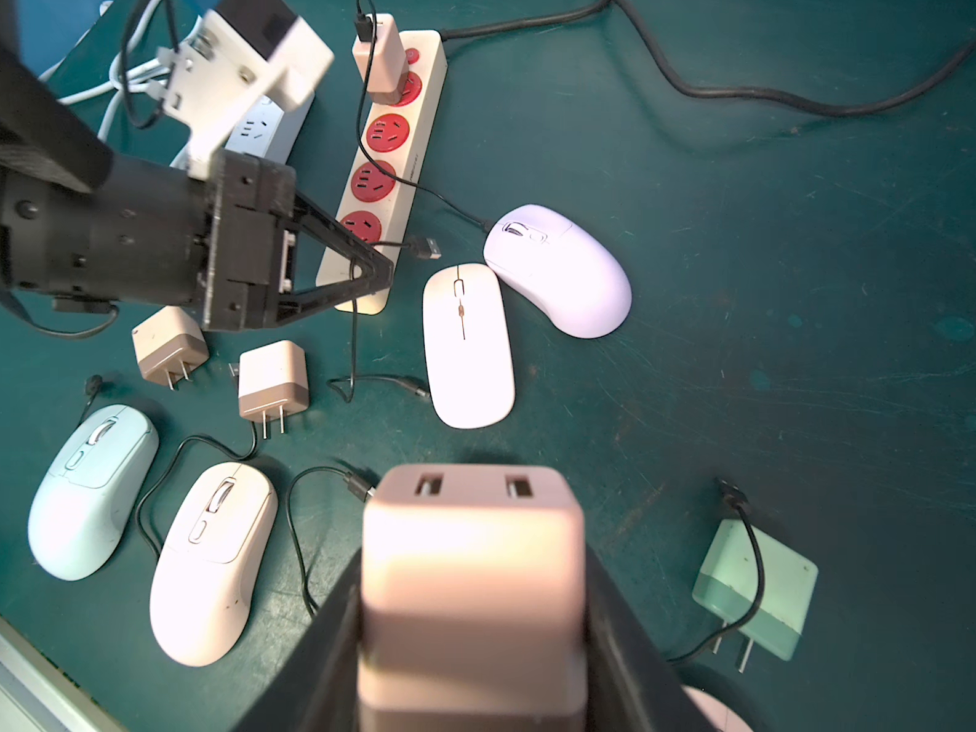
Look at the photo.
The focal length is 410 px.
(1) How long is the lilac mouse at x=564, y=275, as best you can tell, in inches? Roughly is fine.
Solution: 4 inches
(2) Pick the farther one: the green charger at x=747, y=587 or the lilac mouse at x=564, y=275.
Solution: the lilac mouse
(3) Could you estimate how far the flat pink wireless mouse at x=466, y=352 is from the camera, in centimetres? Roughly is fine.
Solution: 28 centimetres
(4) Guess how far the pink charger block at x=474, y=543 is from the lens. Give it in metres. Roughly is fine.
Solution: 0.07 metres
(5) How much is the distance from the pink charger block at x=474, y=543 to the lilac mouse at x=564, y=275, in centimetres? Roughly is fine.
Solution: 23 centimetres
